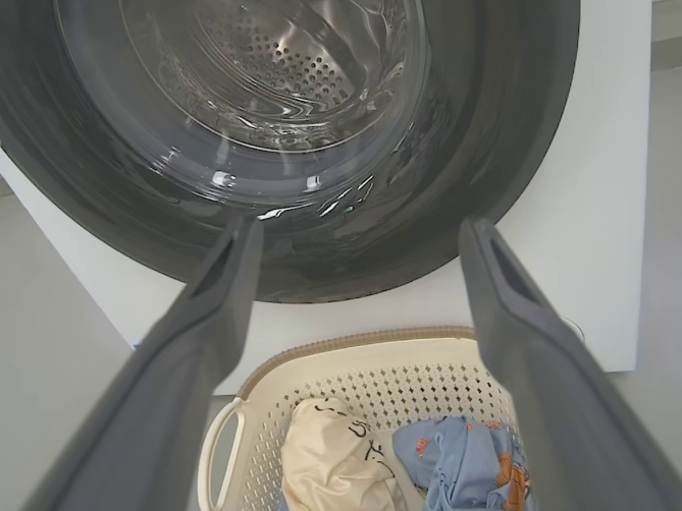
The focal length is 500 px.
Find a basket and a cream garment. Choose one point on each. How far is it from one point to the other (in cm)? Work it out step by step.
Basket: pixel (408, 376), depth ≈ 54.3 cm
Cream garment: pixel (339, 477), depth ≈ 46.2 cm
Gap in the image plane ≈ 9.8 cm
Depth gap = 54.3 - 46.2 = 8.1 cm
Total distance = √(gap in the image plane² + depth gap²) = √(9.8² + 8.1²) = 12.7 cm
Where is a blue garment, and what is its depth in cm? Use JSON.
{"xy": [453, 449], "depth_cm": 44.5}
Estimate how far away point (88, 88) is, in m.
0.440
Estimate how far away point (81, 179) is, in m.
0.455
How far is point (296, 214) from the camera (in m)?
0.451
